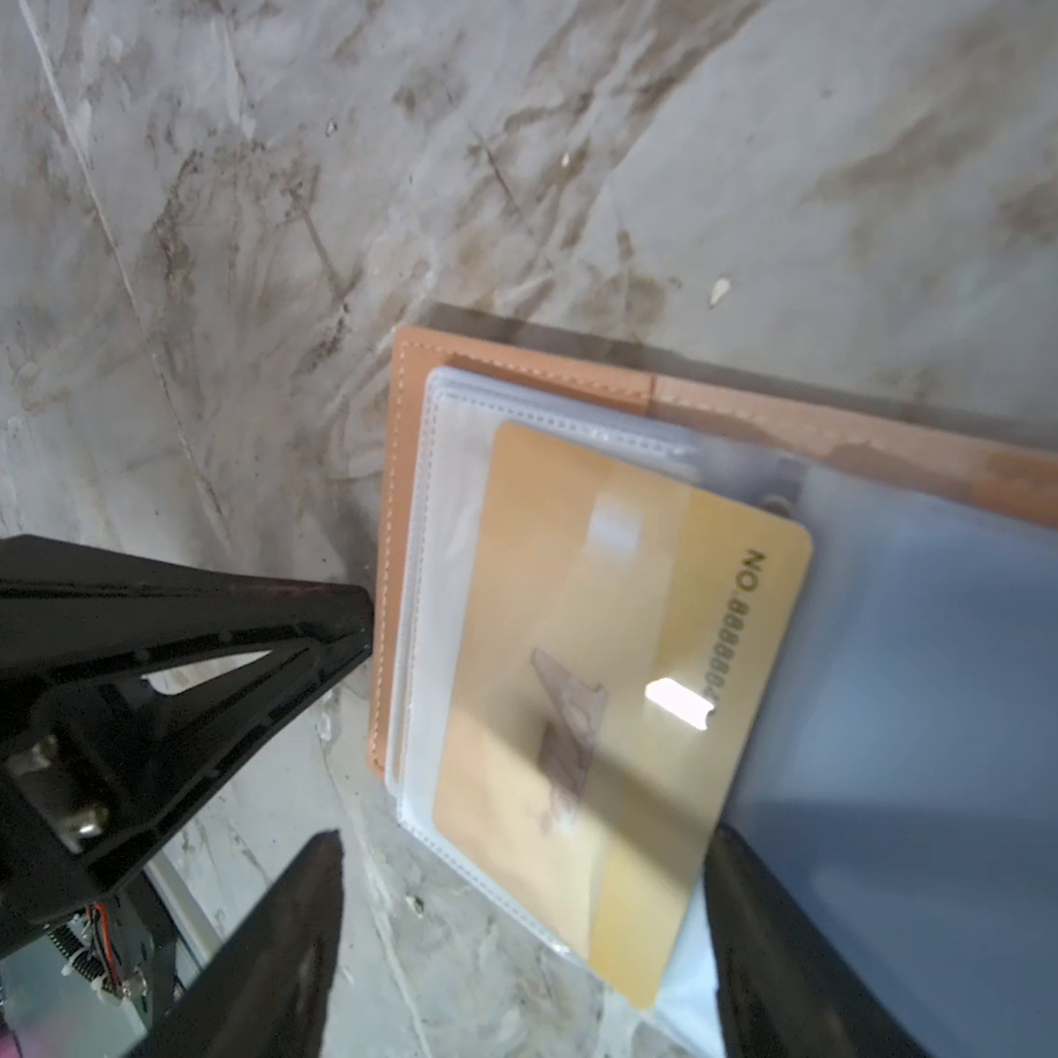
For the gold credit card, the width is 57 millimeters.
